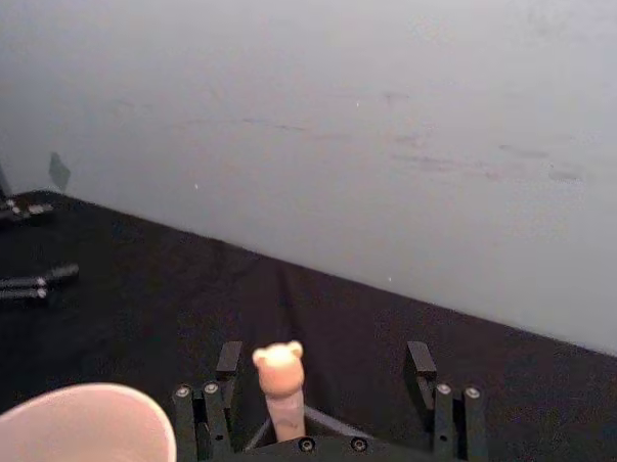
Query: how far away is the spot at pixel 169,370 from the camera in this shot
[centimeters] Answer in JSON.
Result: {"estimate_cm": 37.2}
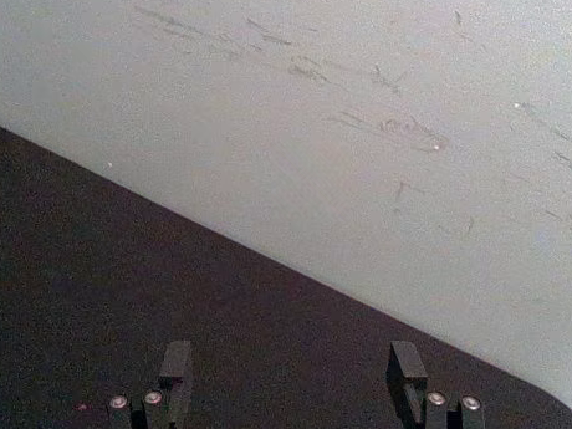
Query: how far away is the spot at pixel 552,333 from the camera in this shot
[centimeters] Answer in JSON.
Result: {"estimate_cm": 42.8}
